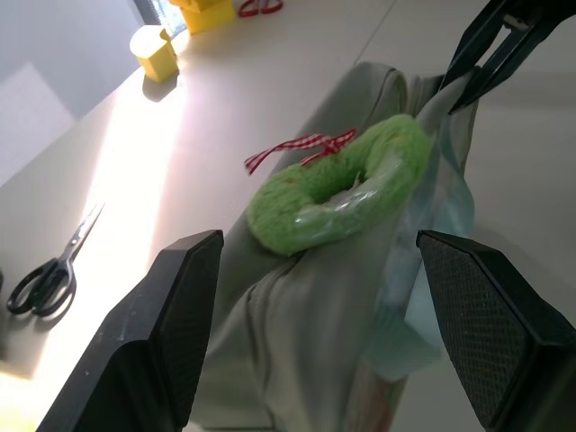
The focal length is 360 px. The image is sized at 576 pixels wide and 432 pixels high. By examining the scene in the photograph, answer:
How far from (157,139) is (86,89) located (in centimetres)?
47.0

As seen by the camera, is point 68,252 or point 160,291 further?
point 68,252

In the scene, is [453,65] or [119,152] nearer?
[453,65]

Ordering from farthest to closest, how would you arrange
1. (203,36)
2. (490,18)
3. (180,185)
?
1. (203,36)
2. (180,185)
3. (490,18)

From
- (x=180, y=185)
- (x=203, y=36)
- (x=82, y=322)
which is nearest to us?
(x=82, y=322)

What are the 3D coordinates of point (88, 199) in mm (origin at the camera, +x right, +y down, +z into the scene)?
(-253, -22, 449)

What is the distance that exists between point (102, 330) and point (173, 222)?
1.124 feet

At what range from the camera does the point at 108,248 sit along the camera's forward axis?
388 mm

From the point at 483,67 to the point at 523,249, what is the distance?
14.9 centimetres

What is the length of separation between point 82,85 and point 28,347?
0.683m

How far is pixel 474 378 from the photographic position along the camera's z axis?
74mm

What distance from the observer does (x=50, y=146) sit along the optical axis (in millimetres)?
550

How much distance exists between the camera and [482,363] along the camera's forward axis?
0.232 feet

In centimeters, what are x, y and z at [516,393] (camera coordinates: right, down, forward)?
(4.1, 3.2, 6.3)

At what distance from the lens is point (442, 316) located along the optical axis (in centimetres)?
8.9

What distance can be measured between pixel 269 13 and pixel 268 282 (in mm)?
714

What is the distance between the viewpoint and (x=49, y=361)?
31.6 centimetres

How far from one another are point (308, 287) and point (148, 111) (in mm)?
530

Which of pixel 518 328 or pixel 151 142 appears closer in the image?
pixel 518 328

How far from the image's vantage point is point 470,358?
0.075 meters

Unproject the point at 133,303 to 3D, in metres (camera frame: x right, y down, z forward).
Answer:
(-0.029, 0.016, 0.066)

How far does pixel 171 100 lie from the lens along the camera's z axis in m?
0.562

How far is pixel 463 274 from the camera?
79 mm
